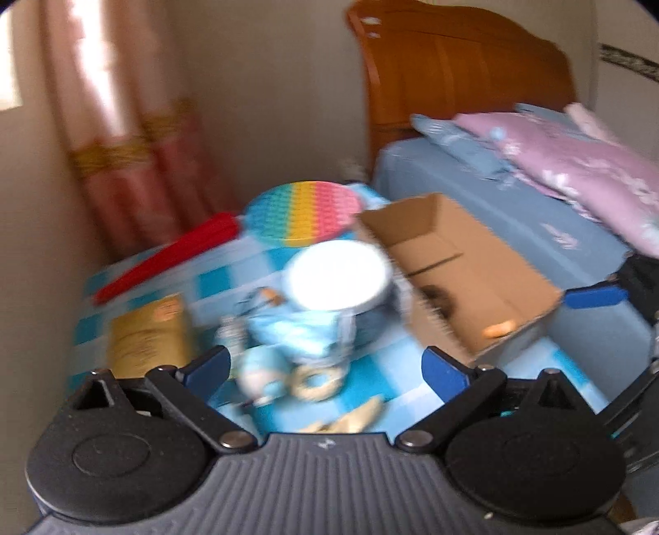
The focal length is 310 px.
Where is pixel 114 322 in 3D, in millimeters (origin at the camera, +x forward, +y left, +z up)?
(282, 238, -51)

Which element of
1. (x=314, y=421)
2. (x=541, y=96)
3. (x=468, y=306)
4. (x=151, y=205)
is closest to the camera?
(x=314, y=421)

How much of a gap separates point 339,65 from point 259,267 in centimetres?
101.9

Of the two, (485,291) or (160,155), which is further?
(160,155)

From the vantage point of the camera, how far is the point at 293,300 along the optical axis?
0.283 meters

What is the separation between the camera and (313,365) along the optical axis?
27.4 centimetres

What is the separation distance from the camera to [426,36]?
919 millimetres

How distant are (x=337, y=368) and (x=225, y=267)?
9.61 inches

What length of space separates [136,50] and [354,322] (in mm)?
615

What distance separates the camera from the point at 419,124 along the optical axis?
104.2cm

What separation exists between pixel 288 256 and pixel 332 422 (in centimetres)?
25.2

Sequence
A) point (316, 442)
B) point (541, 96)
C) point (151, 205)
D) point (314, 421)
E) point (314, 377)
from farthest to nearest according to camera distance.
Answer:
point (541, 96), point (151, 205), point (314, 377), point (314, 421), point (316, 442)

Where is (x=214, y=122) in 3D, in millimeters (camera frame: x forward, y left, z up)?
(978, 415, 573)

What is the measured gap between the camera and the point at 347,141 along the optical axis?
123.3cm

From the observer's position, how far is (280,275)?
40.7 centimetres

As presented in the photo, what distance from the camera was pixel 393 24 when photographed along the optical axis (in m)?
0.865

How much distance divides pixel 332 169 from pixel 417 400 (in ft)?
3.913

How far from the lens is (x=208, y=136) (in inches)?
39.40

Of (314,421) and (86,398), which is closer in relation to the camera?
(86,398)

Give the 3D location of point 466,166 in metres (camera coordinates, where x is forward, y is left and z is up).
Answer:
(0.901, -0.463, 0.369)

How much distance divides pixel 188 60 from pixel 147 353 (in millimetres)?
1033

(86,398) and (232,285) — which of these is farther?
(232,285)

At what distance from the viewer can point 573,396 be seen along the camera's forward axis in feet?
0.209
